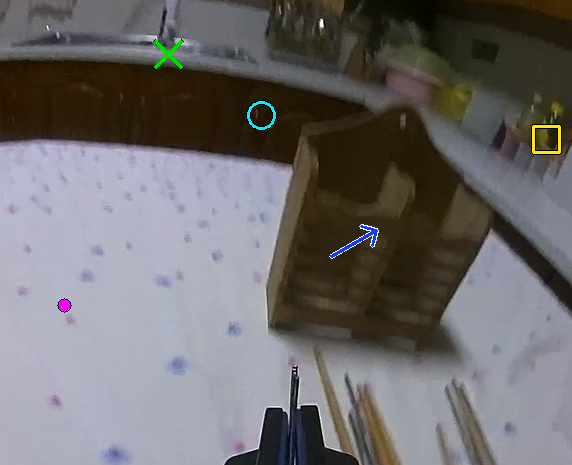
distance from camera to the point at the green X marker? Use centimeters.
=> It's about 120.4 centimeters away.
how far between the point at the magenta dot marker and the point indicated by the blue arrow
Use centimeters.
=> About 23.5 centimeters apart.
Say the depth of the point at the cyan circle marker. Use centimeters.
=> Its depth is about 132.9 centimeters.
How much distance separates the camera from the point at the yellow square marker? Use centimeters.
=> Its depth is about 113.3 centimeters.
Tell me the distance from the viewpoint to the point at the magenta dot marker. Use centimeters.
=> 28.8 centimeters.
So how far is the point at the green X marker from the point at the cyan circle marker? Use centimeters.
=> Best guess: 35.5 centimeters.
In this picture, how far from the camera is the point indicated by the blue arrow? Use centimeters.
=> Estimated at 29.2 centimeters.
